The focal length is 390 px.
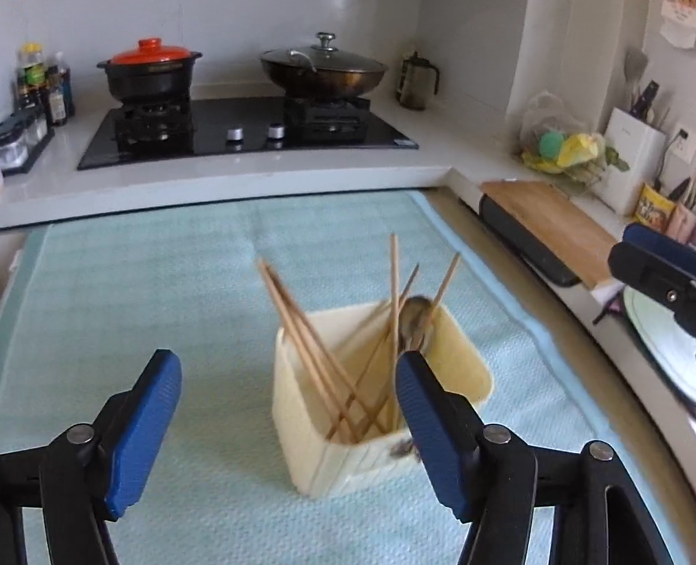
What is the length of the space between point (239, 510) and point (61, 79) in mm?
1094

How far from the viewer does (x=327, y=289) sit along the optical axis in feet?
1.789

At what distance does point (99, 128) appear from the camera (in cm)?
74.4

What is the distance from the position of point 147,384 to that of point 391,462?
256mm

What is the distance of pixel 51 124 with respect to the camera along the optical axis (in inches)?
29.46

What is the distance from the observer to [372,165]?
750 mm

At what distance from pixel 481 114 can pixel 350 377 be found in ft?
2.979

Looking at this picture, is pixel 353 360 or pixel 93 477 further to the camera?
pixel 353 360

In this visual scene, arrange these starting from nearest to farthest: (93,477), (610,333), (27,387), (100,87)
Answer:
1. (93,477)
2. (27,387)
3. (610,333)
4. (100,87)

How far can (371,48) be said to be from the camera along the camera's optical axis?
3.657 feet

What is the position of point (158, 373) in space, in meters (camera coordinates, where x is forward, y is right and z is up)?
(0.098, -0.052, -0.027)

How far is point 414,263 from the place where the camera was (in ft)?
2.038

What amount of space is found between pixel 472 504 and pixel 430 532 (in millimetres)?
312

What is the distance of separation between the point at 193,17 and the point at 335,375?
1.060 meters

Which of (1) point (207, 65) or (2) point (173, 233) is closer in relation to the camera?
(2) point (173, 233)

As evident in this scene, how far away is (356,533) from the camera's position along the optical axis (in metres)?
0.299

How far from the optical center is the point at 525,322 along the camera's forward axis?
1.795 feet

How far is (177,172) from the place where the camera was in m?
0.623

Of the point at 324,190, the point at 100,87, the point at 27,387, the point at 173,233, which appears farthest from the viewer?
the point at 100,87

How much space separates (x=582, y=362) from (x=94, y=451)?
609mm

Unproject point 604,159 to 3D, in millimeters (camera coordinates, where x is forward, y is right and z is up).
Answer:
(808, 682, 297)

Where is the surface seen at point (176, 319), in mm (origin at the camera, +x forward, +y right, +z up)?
(452, -213, -49)

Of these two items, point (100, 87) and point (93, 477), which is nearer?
point (93, 477)
